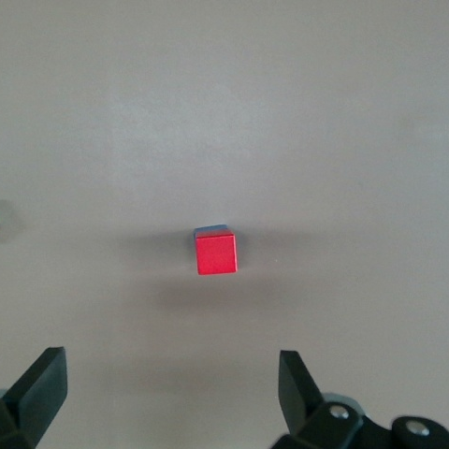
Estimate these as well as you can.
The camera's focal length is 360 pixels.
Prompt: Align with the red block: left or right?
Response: Right.

